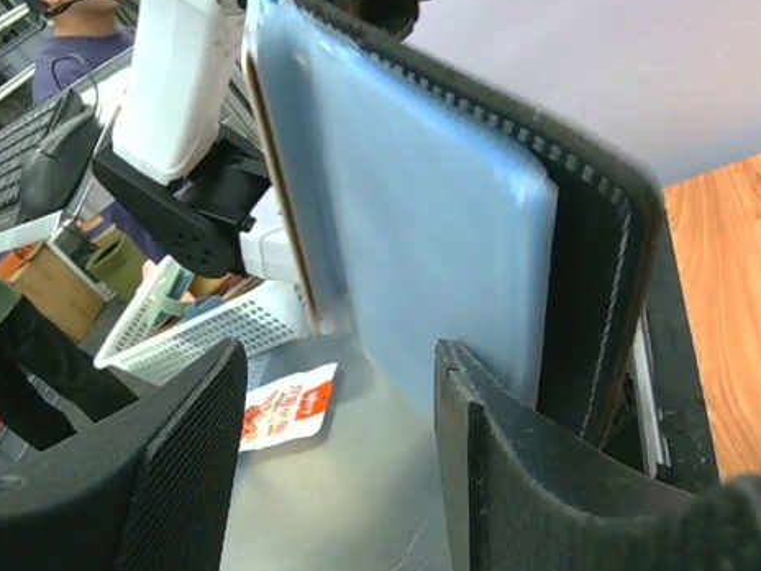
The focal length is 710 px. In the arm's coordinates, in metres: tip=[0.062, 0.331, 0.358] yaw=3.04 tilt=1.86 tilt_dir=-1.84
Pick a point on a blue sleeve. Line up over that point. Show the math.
Blue sleeve: pixel (419, 219)
Where the gripper would land: below the image
Error right in the image ≈ 0.029 m
Error up in the image ≈ -0.003 m
Image right, in the arm's axes = (cos(yaw), sin(yaw)) = (cos(3.04), sin(3.04)) = (-0.995, 0.101)
Image up, in the arm's axes = (-sin(yaw), cos(yaw)) = (-0.101, -0.995)
Move = error right × image right + error up × image up = 0.029 × (-0.995, 0.101) + (-0.003) × (-0.101, -0.995) = (-0.029, 0.006) m
Target = tip + move = (0.062, 0.331) + (-0.029, 0.006) = (0.033, 0.337) m
Length of the move = √((-0.029)² + 0.006²) = 0.030 m
Lined up already (within 0.02 m)? 0.030 ≥ 0.02, so no
